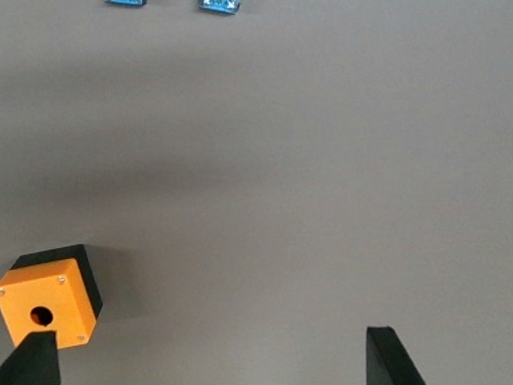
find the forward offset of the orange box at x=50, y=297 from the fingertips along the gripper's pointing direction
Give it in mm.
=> 317 mm
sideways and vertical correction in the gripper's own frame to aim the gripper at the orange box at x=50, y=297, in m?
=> Left by 0.171 m; down by 0.119 m
